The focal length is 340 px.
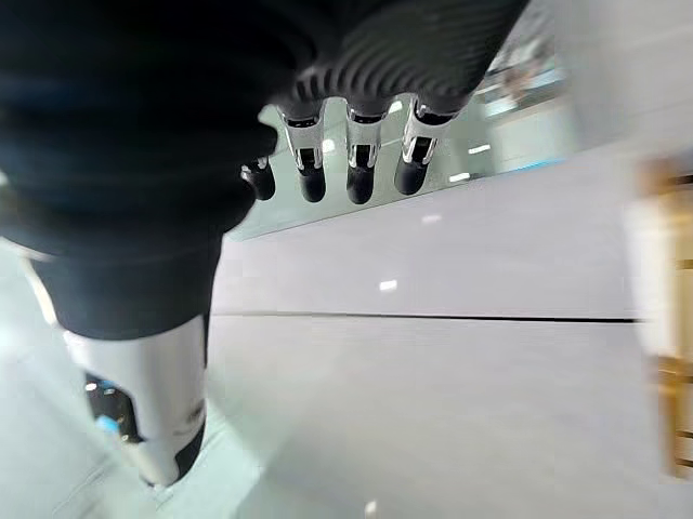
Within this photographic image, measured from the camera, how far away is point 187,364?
7.9cm

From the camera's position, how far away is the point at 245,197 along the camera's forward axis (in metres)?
0.073

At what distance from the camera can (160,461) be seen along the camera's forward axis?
0.287ft

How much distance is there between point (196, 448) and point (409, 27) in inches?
4.62

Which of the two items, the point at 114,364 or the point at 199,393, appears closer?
the point at 114,364

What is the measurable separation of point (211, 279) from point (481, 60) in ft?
0.277

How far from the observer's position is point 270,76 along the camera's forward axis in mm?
64

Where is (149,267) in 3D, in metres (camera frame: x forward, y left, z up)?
(0.065, 0.034, 0.002)

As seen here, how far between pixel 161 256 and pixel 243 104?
0.031 m

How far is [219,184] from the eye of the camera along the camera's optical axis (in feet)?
0.212

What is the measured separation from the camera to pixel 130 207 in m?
0.054

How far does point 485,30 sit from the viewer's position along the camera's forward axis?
76 millimetres

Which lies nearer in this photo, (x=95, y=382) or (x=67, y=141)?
(x=67, y=141)

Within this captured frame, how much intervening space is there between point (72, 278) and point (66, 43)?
37 mm

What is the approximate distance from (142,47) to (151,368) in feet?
0.190

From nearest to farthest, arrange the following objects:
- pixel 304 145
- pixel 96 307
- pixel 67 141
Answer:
pixel 67 141 → pixel 96 307 → pixel 304 145

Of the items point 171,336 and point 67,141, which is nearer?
point 67,141

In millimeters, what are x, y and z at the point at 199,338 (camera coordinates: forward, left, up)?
(82, 31, -15)

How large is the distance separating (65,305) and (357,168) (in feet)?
0.476

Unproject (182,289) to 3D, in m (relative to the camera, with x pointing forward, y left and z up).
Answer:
(0.071, 0.030, -0.003)

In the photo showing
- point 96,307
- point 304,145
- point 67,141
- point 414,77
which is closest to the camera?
point 67,141

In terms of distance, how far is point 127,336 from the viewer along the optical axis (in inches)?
2.66

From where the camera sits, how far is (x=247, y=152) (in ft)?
0.221
